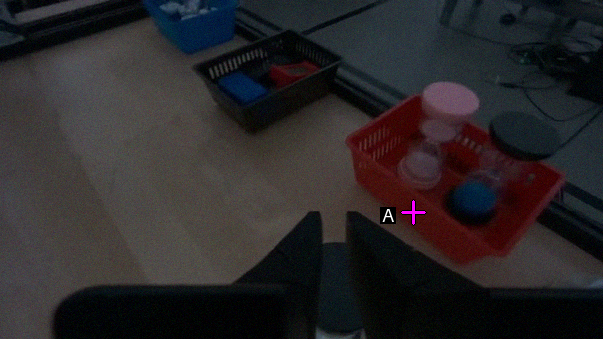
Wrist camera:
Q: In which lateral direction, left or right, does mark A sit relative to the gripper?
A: Right.
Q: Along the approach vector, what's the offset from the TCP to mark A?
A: Around 5.5 inches.
